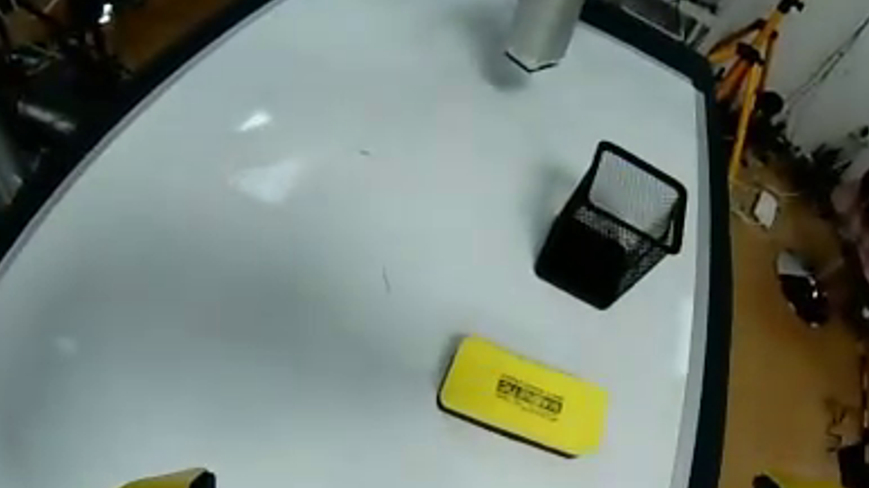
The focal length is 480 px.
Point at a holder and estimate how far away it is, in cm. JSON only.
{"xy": [611, 223], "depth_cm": 30.5}
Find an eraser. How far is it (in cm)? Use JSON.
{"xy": [525, 394], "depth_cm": 30.2}
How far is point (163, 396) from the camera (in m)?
0.252
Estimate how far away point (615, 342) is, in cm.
36.9
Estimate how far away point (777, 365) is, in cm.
148.3
